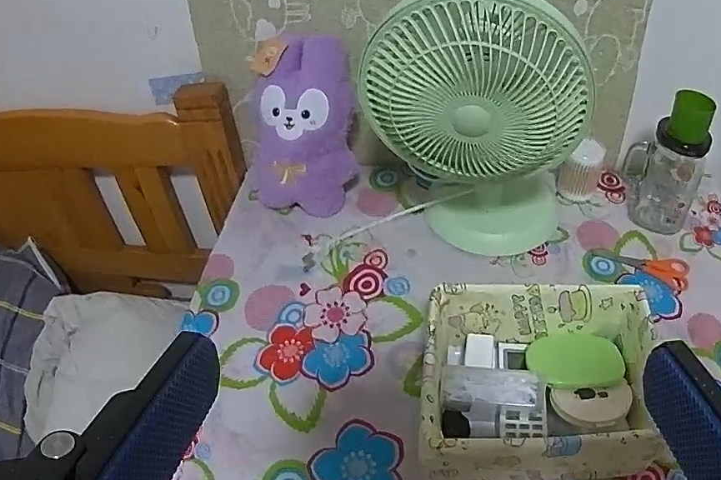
the purple plush rabbit at (x=307, y=102) aperture needed: 108 millimeters.
dist the green lid at (x=693, y=109) to the purple plush rabbit at (x=307, y=102): 449 millimeters.
farther from camera (the green fan at (x=474, y=79) vs the green lid at (x=693, y=109)): The green lid.
the purple plush rabbit at (x=307, y=102) estimated length: 219 millimeters.
front-most of the box at (x=512, y=312), the purple plush rabbit at (x=307, y=102): The box.
